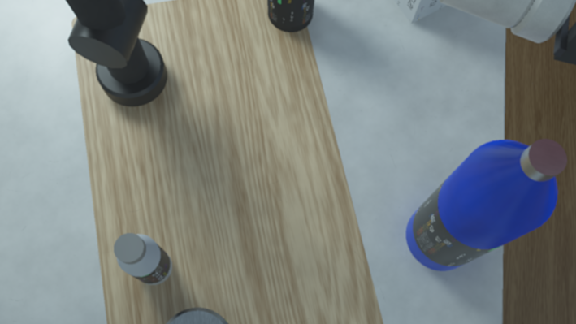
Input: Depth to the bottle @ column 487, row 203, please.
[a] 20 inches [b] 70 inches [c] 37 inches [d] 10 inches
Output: a
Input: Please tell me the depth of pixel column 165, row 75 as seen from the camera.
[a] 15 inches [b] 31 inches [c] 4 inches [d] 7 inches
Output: b
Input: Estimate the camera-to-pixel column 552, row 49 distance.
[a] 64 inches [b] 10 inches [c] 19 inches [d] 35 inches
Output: a
